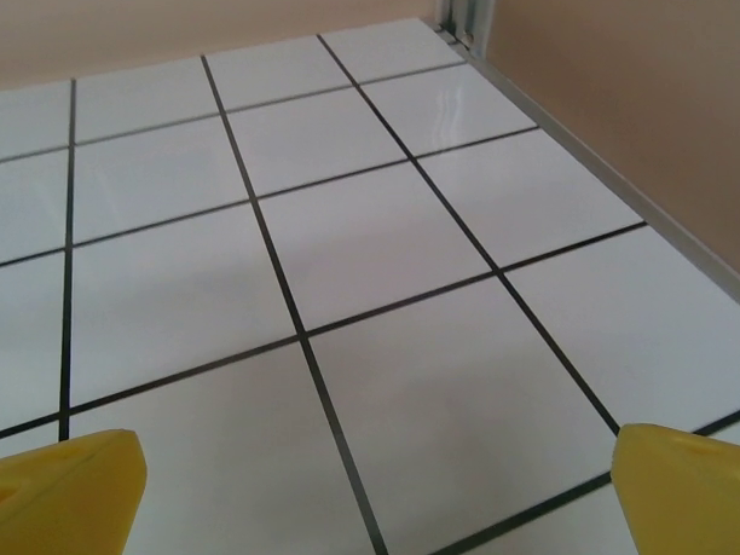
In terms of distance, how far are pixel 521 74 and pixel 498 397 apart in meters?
0.319

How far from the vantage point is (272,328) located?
0.707 feet

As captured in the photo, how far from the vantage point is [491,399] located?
19.2cm

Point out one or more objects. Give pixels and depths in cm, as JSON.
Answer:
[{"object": "tan wall", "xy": [634, 91], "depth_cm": 31.2}]

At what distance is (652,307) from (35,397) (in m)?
0.272

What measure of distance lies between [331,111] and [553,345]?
0.219 metres

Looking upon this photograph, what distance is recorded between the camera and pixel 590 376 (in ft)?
0.649

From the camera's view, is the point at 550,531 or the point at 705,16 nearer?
the point at 550,531

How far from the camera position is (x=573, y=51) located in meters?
0.352

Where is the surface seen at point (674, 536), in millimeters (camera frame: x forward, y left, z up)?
(76, -49, -42)

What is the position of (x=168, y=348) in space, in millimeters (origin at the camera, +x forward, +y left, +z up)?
(209, 89, -31)

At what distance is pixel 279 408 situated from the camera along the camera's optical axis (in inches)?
7.50

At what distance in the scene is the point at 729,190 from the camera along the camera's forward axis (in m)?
0.269

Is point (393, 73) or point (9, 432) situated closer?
point (9, 432)

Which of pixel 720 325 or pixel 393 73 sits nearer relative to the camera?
pixel 720 325

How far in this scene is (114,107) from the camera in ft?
1.119

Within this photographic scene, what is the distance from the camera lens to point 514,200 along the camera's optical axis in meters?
0.270

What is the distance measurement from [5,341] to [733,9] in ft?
1.311
